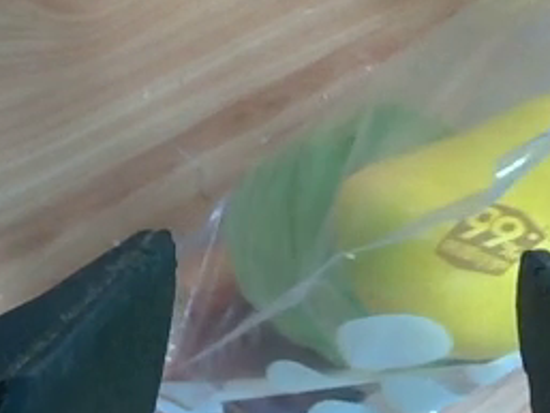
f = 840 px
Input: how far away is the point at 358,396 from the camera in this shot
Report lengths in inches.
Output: approx. 9.8 inches
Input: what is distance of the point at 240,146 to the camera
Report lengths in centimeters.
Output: approx. 38.3 centimeters
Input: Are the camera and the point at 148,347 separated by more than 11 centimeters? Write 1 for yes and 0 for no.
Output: 1
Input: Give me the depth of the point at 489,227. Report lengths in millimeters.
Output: approx. 189 millimeters
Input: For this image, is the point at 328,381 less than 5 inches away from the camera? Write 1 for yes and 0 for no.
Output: 0
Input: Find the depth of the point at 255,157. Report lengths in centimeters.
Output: approx. 38.3 centimeters
